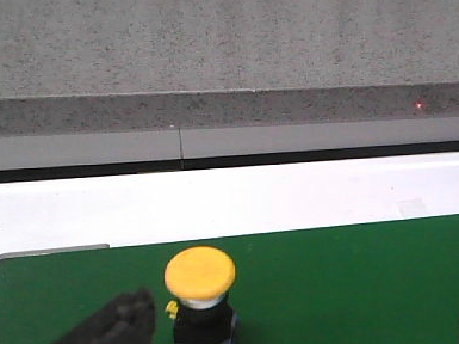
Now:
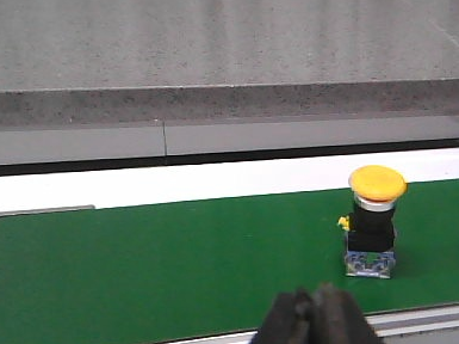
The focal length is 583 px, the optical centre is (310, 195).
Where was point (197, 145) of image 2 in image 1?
[215, 148]
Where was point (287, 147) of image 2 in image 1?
[311, 149]
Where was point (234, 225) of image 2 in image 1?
[258, 270]
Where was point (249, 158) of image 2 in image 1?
[270, 160]
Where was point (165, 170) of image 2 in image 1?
[181, 176]
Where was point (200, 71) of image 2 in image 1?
[219, 70]
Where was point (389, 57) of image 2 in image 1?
[424, 51]
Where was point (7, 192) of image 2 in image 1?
[15, 203]
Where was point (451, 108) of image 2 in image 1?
out of view
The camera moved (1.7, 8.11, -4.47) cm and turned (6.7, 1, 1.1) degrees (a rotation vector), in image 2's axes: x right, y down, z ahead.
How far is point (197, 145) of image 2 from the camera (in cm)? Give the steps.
In image 1: (215, 148)
Lens distortion: small
Corrected for the turn = (215, 148) rotated by (-6.7, -1, -1.1) degrees = (205, 218)
Shift in y = 218 - 145 = 73 px
Pixels from centre = 218 - 195 = 23 px
Depth = (focal length × move down - pixels from centre × move ahead) / shift = (583 × 8.11 - 23 × (-4.47)) / 73 = (4728.13 - (-102.81)) / 73 = 4830.94 / 73 = 66.2 cm
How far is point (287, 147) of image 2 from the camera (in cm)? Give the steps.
In image 1: (311, 149)
Lens distortion: small
Corrected for the turn = (311, 149) rotated by (-6.7, -1, -1.1) degrees = (301, 217)
Shift in y = 217 - 147 = 70 px
Pixels from centre = 217 - 195 = 22 px
Depth = (focal length × move down - pixels from centre × move ahead) / shift = (583 × 8.11 - 22 × (-4.47)) / 70 = (4728.13 - (-98.34)) / 70 = 4826.47 / 70 = 68.9 cm
